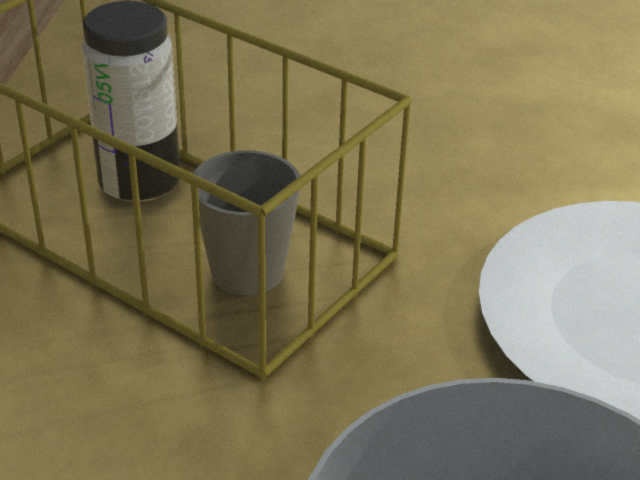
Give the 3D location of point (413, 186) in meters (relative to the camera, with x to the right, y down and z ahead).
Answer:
(0.075, -0.043, 0.906)

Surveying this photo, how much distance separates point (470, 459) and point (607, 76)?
21.52 inches

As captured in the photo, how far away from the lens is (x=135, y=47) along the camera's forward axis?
31.29 inches

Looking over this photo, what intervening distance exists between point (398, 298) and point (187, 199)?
0.637 feet

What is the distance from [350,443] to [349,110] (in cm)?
48.8

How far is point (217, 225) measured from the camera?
0.754 meters

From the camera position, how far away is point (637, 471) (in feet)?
1.871

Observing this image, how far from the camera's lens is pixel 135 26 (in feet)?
2.634

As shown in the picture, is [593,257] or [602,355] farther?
[593,257]

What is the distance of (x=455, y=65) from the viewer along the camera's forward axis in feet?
3.471

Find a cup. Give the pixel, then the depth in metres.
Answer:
(240, 229), 0.750 metres

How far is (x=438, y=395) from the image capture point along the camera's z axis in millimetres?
576

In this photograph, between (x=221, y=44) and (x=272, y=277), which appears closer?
(x=272, y=277)

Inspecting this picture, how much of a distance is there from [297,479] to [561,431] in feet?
0.548

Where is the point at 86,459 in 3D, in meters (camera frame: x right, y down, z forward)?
(-0.140, 0.131, 0.679)

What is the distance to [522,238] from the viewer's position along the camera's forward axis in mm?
834

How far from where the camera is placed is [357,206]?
0.751 m

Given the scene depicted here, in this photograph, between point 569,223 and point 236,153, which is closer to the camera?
point 236,153
